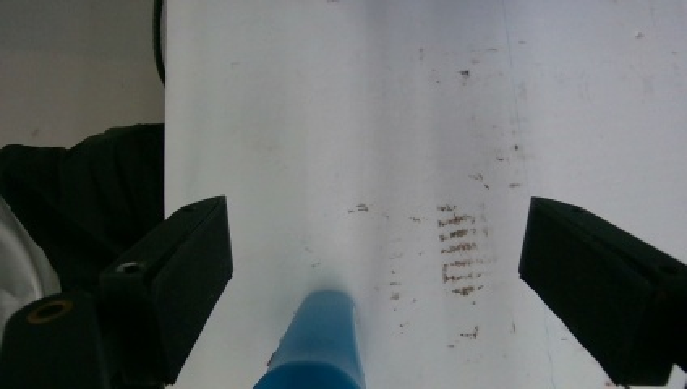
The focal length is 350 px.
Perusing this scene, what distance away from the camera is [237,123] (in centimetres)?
29.7

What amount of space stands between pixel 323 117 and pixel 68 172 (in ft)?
0.970

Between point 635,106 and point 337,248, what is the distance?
27.8 centimetres

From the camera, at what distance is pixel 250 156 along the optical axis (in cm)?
29.4

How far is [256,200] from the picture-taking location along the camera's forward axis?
0.948 ft

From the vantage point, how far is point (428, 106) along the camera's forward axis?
11.67 inches

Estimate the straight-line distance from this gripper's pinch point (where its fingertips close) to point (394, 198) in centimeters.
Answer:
17.8

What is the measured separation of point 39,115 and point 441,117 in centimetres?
121.5

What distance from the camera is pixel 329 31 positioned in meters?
0.305

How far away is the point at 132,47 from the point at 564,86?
114.6 centimetres

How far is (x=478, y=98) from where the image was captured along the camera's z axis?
0.297m

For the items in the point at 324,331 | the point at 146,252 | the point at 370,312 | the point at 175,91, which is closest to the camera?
the point at 146,252

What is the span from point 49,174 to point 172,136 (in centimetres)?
19.8

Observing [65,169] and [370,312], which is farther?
[65,169]

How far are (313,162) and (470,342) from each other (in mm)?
189

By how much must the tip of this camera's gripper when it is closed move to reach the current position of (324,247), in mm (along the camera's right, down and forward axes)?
(-23, 36, 171)

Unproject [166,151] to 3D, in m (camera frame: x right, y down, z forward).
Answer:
(-0.149, -0.036, 0.296)

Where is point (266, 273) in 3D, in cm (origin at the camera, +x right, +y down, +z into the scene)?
(-6.1, 6.3, 28.2)

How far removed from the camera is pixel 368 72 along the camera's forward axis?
300 millimetres

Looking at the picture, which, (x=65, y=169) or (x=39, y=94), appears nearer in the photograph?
(x=65, y=169)

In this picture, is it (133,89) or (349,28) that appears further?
(133,89)

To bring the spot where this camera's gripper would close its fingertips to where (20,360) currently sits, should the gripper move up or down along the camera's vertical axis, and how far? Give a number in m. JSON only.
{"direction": "down", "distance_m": 0.017}

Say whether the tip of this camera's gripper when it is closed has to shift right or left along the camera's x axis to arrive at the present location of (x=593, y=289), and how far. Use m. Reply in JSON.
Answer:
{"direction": "right", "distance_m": 0.044}

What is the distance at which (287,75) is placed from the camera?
301 millimetres

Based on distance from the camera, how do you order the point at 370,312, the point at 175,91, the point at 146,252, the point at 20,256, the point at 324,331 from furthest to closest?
1. the point at 20,256
2. the point at 175,91
3. the point at 370,312
4. the point at 324,331
5. the point at 146,252

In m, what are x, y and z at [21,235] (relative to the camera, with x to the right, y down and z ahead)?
(-0.333, 0.043, 0.362)

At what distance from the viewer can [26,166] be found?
15.20 inches
